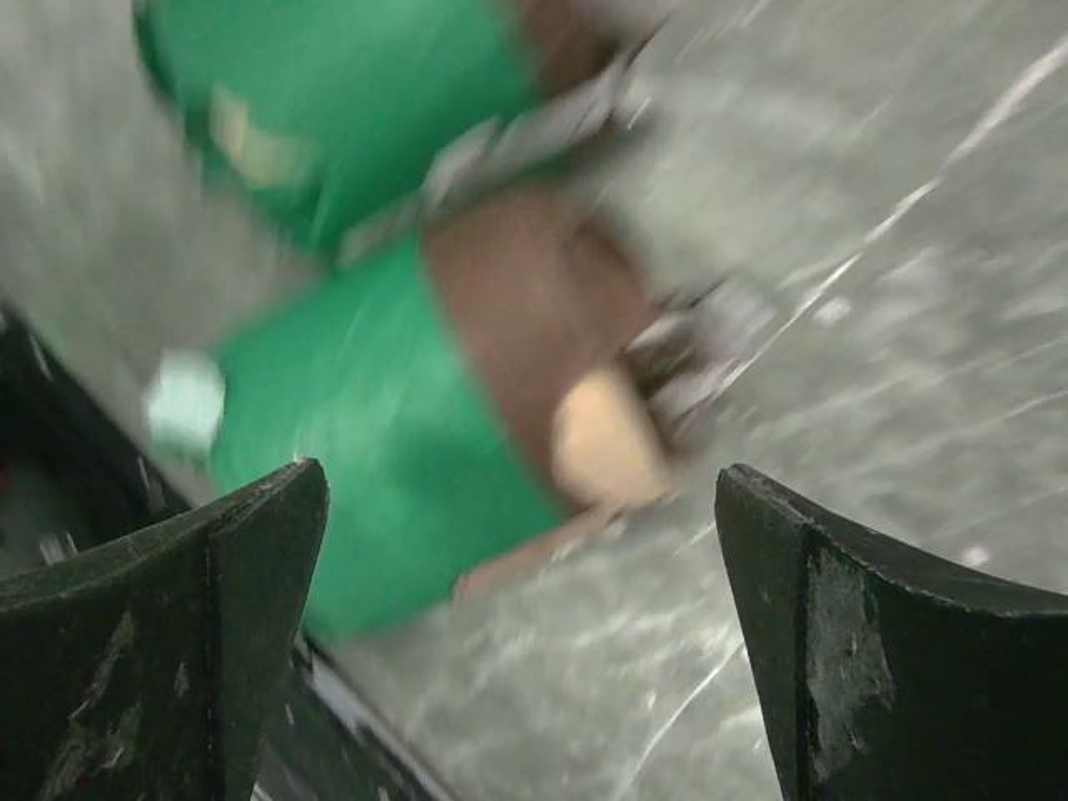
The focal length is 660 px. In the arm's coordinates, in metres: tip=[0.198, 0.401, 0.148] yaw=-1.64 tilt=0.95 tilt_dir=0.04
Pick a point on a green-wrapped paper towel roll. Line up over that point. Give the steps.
Green-wrapped paper towel roll: pixel (321, 104)
Where the gripper would land: (551, 464)
Gap right in the image ~ -0.067 m
Gap up in the image ~ 0.104 m
Image right, in the arm's axes = (cos(yaw), sin(yaw)) = (cos(-1.64), sin(-1.64)) = (-0.069, -0.998)
Image up, in the arm's axes = (-sin(yaw), cos(yaw)) = (0.998, -0.069)
Move = gap right * image right + gap up * image up = -0.067 * (-0.069, -0.998) + 0.104 * (0.998, -0.069) = (0.108, 0.060) m
Target = tip + move = (0.198, 0.401) + (0.108, 0.060) = (0.306, 0.461) m
Distance to move = sqrt(0.108**2 + 0.060**2) = 0.124 m
Lined up before the move (within 0.02 m)? 0.124 >= 0.02, so no
